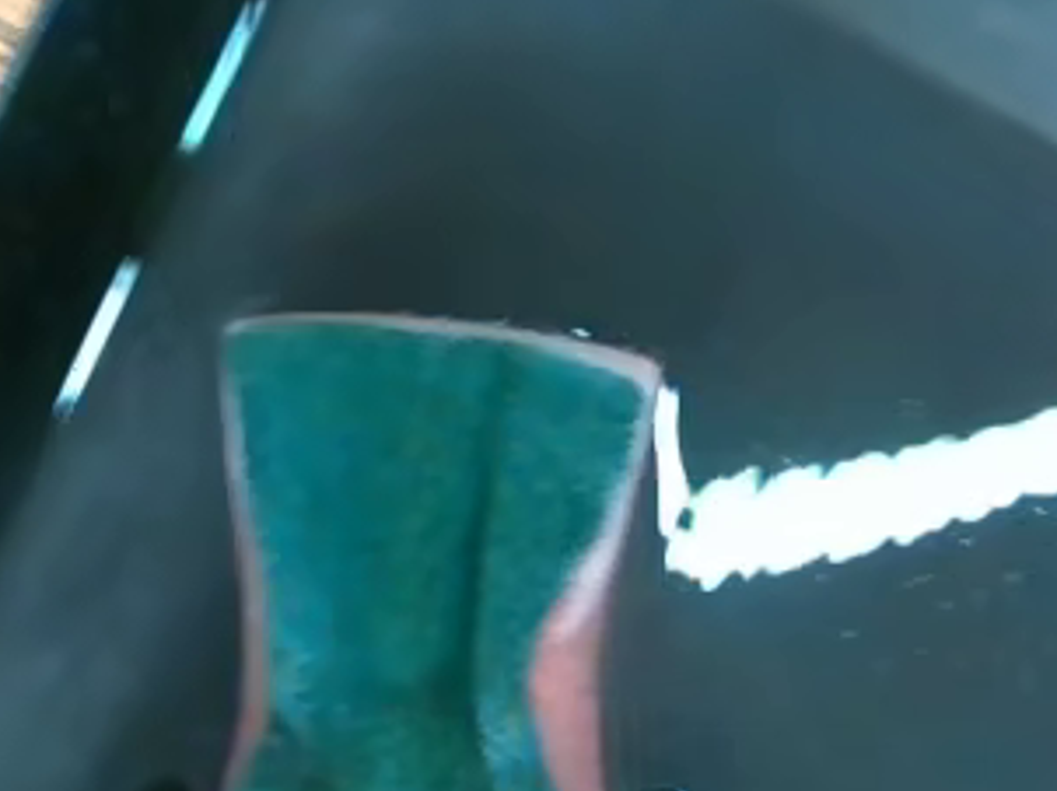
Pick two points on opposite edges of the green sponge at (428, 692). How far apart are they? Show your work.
Physical size ≈ 4.3 cm
Edges: (246, 685), (592, 700)
Size in pixels = √((592 − 246)² + (700 − 685)²) = 346 px
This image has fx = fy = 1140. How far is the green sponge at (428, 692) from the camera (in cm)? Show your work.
Depth = focal length × physical size ÷ size in pixels = 1140 × 4.3 ÷ 346 = 14.2 cm
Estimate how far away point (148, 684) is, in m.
0.165
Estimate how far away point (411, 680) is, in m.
0.134
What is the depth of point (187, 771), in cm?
16.4
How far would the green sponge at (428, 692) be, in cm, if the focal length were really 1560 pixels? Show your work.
Depth = focal length × physical size ÷ size in pixels = 1560 × 4.3 ÷ 346 = 19.4 cm
